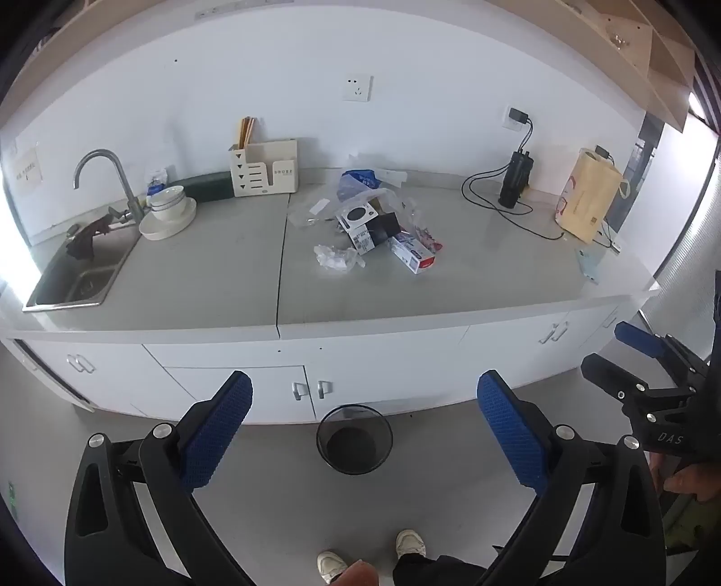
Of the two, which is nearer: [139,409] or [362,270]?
[362,270]

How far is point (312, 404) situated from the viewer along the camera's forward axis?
0.877m

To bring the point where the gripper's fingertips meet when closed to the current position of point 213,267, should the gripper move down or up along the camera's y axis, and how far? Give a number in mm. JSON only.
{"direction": "up", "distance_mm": 104}

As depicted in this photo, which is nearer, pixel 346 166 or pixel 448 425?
pixel 346 166

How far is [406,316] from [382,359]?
20.6 cm

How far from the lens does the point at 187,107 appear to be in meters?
0.576

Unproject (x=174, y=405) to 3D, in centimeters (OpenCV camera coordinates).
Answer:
(-71.9, 40.5, 80.5)

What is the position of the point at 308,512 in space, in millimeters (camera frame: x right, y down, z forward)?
(-222, 838, 826)

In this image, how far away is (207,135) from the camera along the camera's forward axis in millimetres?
672

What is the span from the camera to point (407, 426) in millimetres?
1116

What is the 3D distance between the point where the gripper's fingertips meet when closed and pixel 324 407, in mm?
873

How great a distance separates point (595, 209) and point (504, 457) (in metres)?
1.134

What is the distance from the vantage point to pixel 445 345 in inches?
26.78

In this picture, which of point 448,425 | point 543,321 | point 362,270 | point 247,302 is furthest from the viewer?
point 448,425

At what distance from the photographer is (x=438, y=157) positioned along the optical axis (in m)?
0.871

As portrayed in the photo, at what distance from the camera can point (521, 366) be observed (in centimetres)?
97.0

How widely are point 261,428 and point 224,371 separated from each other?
0.557m

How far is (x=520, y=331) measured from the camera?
712mm

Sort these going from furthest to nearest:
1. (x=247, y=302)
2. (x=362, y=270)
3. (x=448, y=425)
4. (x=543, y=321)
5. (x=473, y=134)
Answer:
(x=448, y=425) > (x=473, y=134) > (x=543, y=321) > (x=362, y=270) > (x=247, y=302)

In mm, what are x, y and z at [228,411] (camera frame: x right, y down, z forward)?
(-50, 42, 87)

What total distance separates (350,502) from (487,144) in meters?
1.465

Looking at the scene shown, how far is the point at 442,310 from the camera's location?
21.30 inches

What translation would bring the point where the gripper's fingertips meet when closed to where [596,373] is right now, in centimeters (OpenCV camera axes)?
(15.8, 1.7, 0.5)

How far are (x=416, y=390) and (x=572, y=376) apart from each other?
1.174 meters

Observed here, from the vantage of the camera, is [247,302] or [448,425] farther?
[448,425]

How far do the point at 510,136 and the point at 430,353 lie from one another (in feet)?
2.785

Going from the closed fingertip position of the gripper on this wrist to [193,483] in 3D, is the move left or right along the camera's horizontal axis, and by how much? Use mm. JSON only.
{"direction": "left", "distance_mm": 52}
